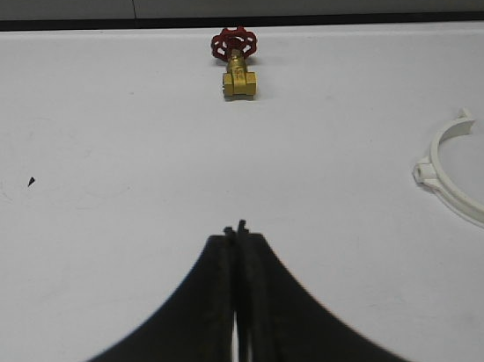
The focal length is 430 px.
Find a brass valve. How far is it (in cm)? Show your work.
Position in the image: (233, 45)
Opposite edges: (233, 29), (236, 94)
Size in pixels = sqrt((236 - 233)^2 + (94 - 29)^2) = 65 px
Physical size ≈ 7.3 cm
Distance = focal length * physical size / size in pixels = 430 * 7.3 / 65 = 48.3 cm
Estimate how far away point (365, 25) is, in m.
0.56
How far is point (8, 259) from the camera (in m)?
0.34
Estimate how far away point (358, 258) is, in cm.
34.9
